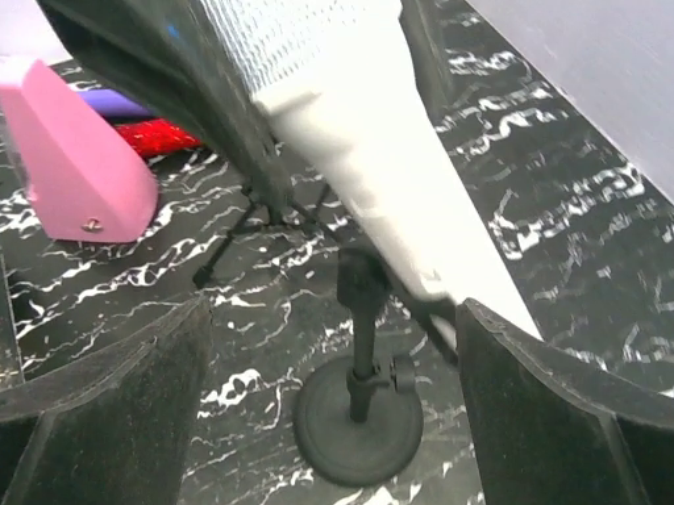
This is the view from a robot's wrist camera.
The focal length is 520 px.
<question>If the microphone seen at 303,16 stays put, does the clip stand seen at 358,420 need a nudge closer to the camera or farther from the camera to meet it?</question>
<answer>closer</answer>
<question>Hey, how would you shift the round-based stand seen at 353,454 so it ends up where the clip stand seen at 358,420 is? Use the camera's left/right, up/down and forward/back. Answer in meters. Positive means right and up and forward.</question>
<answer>0.005, 0.028, 0.005</answer>
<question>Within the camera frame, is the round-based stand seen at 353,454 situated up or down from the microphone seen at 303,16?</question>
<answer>down</answer>
